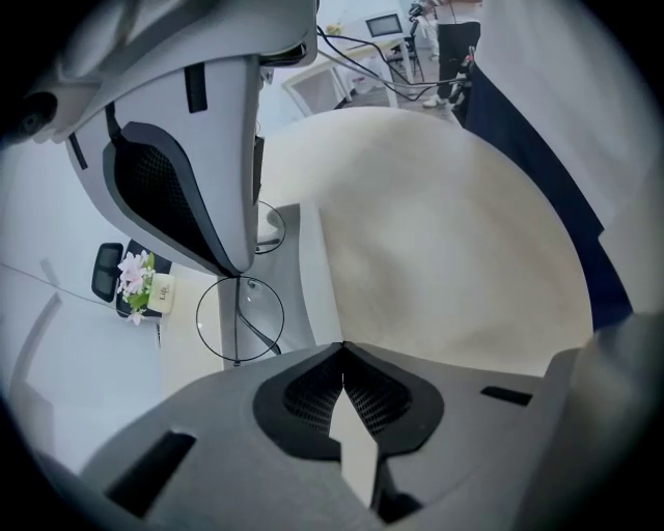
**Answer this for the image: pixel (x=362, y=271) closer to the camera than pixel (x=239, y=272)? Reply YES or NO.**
NO

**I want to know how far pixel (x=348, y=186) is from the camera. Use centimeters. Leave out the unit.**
15.9

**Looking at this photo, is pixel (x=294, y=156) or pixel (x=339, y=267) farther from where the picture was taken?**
pixel (x=294, y=156)

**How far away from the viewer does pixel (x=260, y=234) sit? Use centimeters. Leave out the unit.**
19.9

